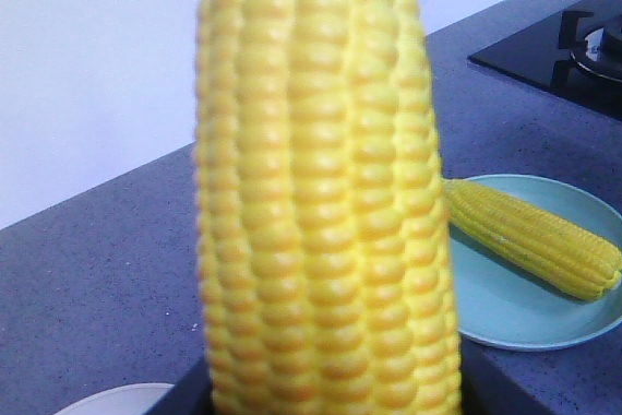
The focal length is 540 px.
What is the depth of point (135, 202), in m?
0.601
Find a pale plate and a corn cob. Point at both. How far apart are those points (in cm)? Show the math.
Pale plate: at (510, 310), depth ≈ 41.9 cm
Corn cob: at (325, 281), depth ≈ 9.4 cm
Offset in the image plane ≈ 14.6 cm
Depth offset = 41.9 - 9.4 = 32.5 cm
Straight-line distance = √(offset in the image plane² + depth offset²) = √(14.6² + 32.5²) = 35.6 cm
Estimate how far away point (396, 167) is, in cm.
9.7
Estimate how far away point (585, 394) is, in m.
0.373
